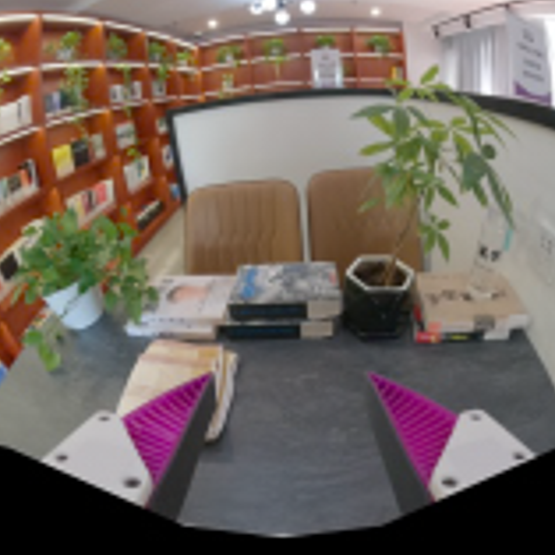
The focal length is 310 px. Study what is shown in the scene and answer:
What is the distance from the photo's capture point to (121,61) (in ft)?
6.639

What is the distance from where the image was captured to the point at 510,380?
0.405m

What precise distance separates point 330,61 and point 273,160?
59.9cm

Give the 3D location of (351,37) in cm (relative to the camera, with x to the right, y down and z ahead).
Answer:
(108.5, -350.9, 342.0)

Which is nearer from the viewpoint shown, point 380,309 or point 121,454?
point 121,454

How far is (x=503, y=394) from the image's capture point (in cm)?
38.6

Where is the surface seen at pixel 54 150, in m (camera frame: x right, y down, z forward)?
(-1.600, -0.869, 1.624)

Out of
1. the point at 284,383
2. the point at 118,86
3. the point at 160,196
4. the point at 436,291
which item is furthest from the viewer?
the point at 160,196

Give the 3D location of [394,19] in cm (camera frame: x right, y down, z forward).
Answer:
(169.6, -372.0, 303.8)

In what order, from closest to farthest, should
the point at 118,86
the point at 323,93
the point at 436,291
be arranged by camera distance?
the point at 436,291 → the point at 323,93 → the point at 118,86

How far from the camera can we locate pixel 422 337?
520mm

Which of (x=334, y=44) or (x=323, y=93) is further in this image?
(x=334, y=44)

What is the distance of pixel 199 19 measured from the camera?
2.781 metres

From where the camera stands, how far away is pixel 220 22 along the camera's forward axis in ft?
10.295

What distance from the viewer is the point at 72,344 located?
61.0 cm

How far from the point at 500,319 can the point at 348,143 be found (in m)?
1.191

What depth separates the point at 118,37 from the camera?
2.085 meters

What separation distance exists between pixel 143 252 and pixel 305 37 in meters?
3.819

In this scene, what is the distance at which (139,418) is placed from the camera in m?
0.105

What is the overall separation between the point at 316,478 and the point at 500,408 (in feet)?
1.027

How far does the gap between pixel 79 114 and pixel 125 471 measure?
2.564 metres

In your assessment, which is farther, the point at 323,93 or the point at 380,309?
the point at 323,93

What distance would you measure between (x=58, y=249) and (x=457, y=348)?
80.8cm
